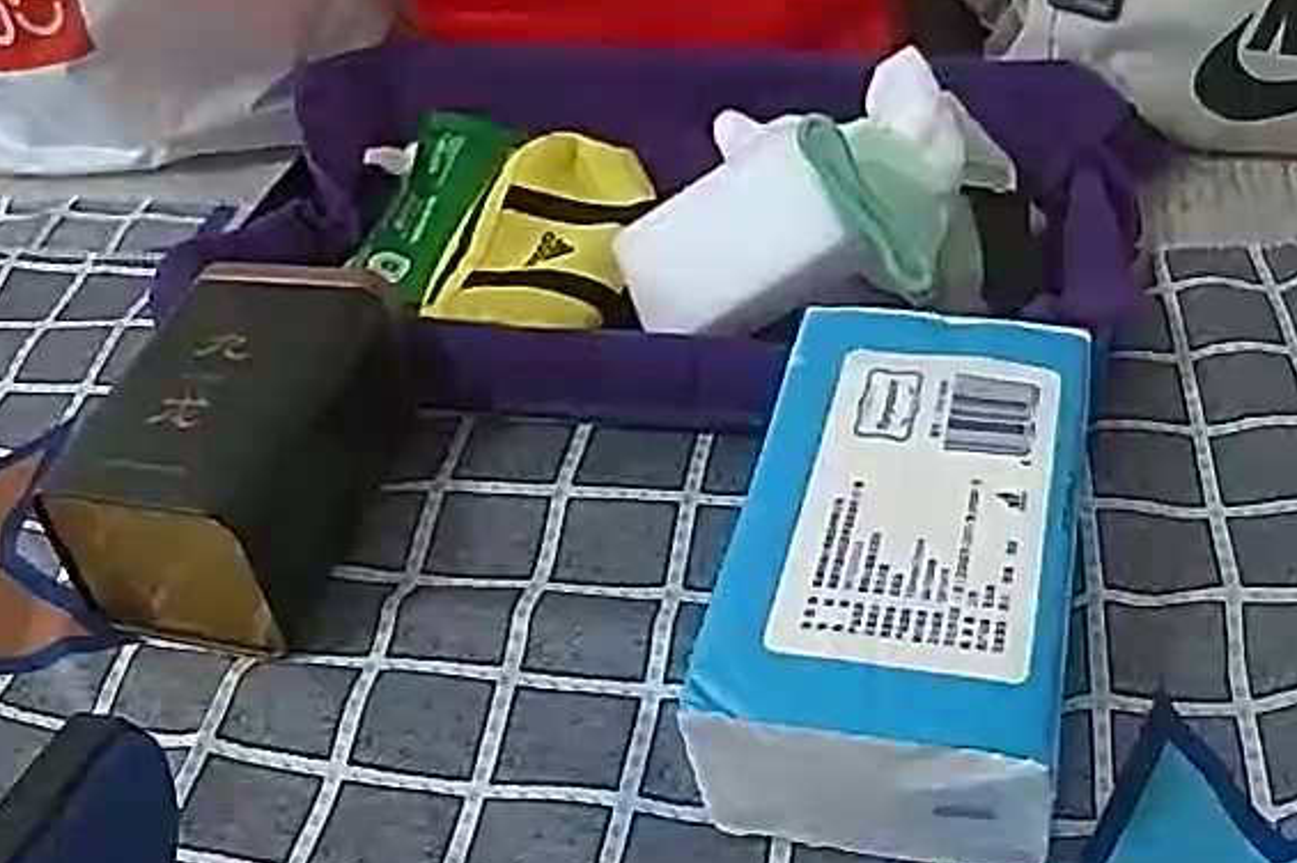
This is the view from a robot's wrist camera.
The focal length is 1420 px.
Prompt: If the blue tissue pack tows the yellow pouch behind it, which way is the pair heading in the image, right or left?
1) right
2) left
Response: 1

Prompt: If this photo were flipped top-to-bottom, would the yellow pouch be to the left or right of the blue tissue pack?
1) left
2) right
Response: 1

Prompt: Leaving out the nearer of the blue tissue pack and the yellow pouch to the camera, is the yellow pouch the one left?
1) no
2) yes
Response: 2

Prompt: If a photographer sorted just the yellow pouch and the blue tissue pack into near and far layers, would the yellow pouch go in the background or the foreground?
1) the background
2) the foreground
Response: 1

